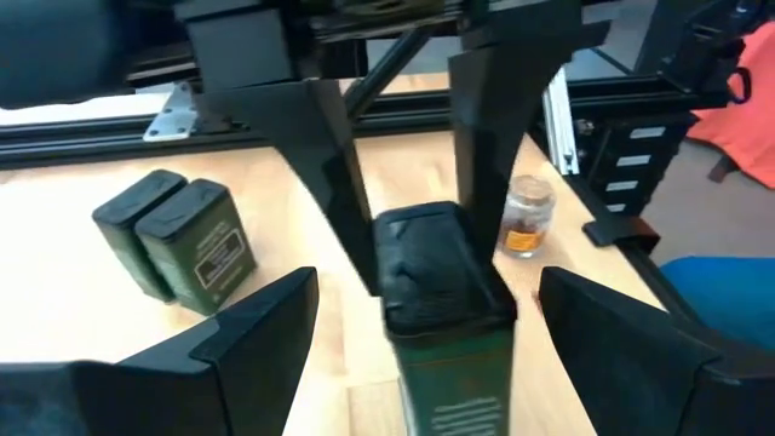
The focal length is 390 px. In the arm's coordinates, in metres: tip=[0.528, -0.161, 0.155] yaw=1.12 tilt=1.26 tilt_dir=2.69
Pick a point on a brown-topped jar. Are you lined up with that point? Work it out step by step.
Brown-topped jar: pixel (528, 207)
Where the gripper would land, going straight down: (427, 290)
Error right in the image ≈ 0.091 m
Error up in the image ≈ 0.164 m
Image right, in the arm's axes = (cos(yaw), sin(yaw)) = (cos(1.12), sin(1.12)) = (0.436, 0.900)
Image up, in the arm's axes = (-sin(yaw), cos(yaw)) = (-0.900, 0.436)
Move = error right · image right + error up · image up = 0.091 · (0.436, 0.900) + 0.164 · (-0.900, 0.436) = (-0.108, 0.153) m
Goal = tip + move = (0.528, -0.161) + (-0.108, 0.153) = (0.420, -0.008) m
Distance to move = √((-0.108)² + 0.153²) = 0.187 m
Lined up (within 0.02 m)? 0.187 ≥ 0.02, so no
